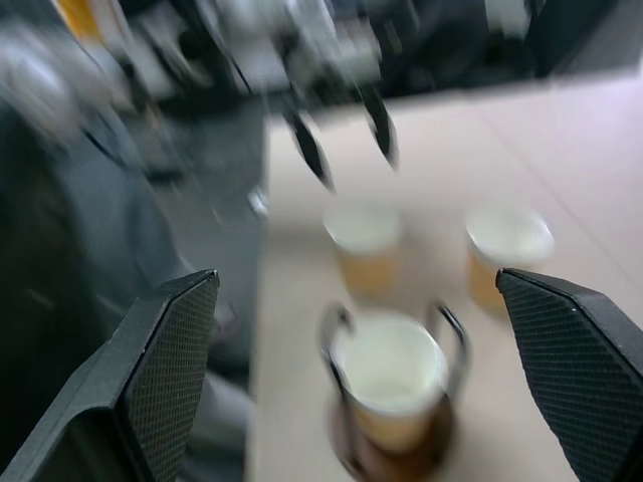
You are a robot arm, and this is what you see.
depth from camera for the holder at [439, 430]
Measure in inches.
12.4 in
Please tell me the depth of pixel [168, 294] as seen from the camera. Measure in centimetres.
7.8 cm
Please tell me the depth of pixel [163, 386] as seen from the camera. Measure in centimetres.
6.9 cm
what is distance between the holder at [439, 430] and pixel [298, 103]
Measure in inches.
11.8 in
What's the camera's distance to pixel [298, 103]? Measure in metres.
0.362 m
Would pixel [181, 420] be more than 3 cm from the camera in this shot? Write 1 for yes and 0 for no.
1
